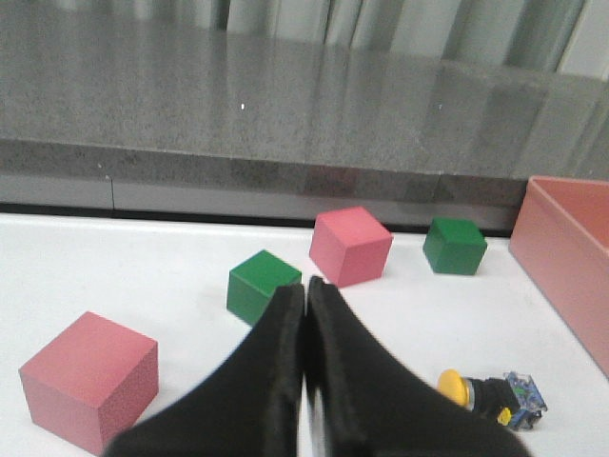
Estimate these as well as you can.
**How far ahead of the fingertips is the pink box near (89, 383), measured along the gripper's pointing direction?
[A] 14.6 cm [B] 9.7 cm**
A

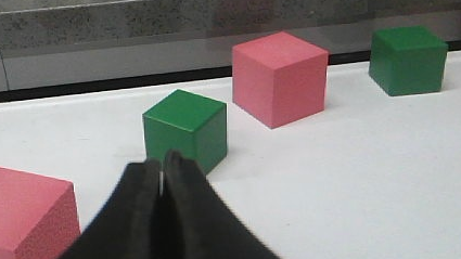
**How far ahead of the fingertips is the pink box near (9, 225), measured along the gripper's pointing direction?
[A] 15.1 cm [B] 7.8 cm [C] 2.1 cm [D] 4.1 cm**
A

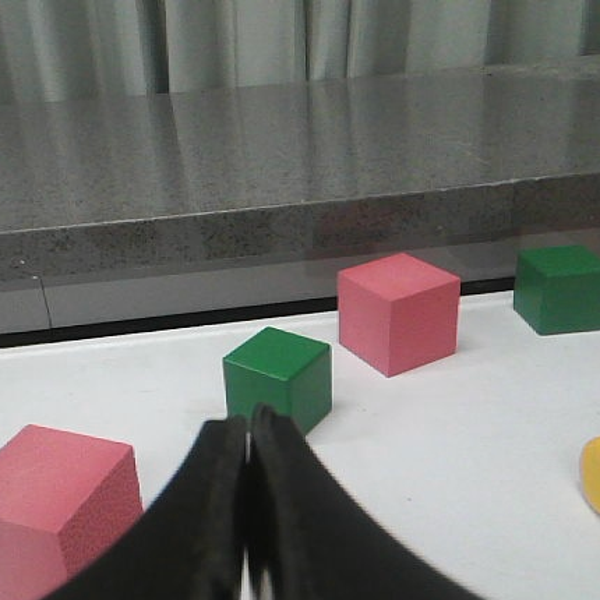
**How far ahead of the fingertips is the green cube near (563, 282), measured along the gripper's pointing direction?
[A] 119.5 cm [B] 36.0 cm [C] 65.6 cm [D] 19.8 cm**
B

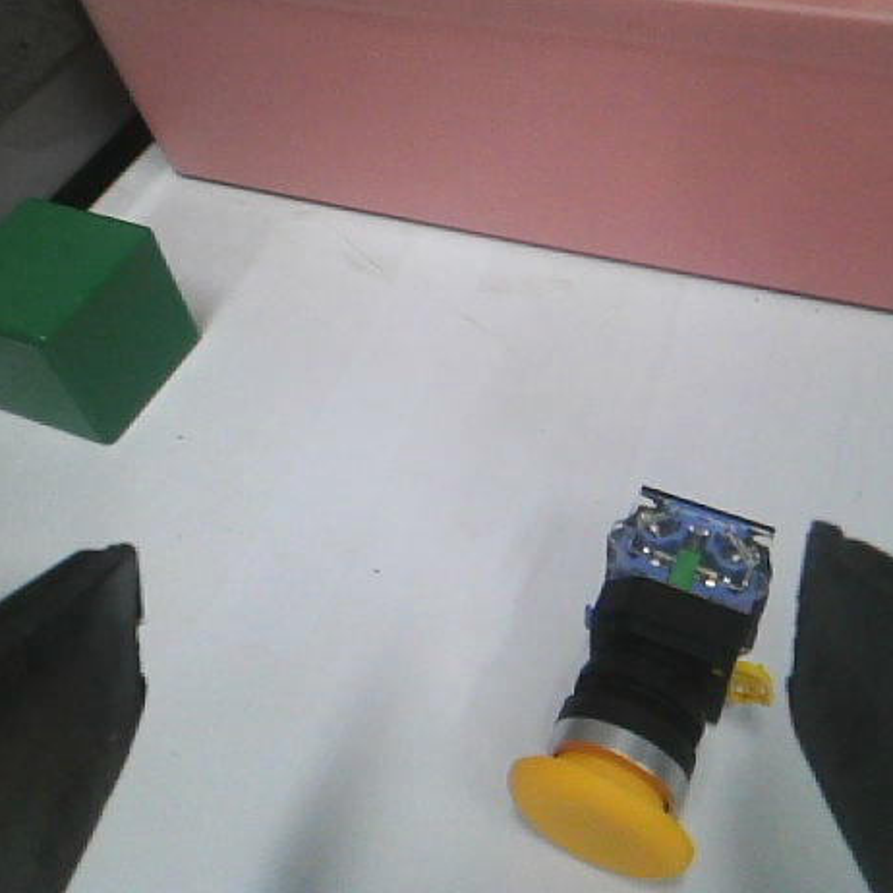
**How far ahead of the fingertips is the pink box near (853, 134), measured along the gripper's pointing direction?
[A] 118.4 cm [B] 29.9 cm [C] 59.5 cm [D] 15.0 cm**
D

